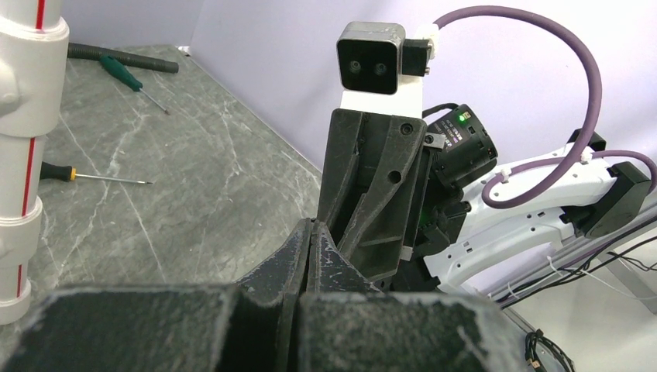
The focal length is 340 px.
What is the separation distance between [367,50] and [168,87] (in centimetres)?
62.4

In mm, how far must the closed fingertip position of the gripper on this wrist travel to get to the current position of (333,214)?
40

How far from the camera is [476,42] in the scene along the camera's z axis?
24.67 inches

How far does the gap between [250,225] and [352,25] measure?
0.423 metres

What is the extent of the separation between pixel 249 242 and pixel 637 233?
27.78 inches

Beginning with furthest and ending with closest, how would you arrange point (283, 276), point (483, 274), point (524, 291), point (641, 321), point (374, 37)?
point (641, 321), point (483, 274), point (524, 291), point (374, 37), point (283, 276)

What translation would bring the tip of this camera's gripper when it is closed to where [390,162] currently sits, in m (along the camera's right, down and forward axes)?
(0.043, -0.033, 0.051)

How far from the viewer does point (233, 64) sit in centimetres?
85.2

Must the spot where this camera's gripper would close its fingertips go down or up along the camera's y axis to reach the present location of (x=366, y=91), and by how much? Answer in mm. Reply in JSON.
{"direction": "up", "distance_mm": 87}

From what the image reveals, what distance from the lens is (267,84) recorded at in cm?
83.7

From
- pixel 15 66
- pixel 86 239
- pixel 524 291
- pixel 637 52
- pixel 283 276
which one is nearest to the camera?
pixel 283 276

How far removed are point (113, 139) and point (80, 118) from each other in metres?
0.059

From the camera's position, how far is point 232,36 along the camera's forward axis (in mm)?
822

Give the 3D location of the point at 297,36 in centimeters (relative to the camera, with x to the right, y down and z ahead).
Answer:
(-6.9, -34.5, 75.7)

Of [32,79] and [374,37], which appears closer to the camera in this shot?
[32,79]

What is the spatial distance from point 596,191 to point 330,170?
13.34 inches

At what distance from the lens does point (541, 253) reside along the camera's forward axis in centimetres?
72.9

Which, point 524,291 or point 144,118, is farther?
point 524,291

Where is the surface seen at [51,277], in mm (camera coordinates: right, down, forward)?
(-311, 100, 372)

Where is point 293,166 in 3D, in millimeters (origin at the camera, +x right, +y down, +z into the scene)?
(-78, -50, 764)

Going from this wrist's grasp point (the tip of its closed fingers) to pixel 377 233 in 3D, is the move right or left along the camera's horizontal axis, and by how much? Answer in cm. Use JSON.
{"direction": "right", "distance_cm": 3.7}

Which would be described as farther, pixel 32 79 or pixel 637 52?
pixel 637 52

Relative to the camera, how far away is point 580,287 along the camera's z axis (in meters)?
0.900

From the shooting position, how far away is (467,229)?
0.378 meters

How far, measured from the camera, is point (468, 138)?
11.00 inches

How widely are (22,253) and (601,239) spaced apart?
2.838 ft

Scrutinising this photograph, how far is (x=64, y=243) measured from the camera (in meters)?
0.402
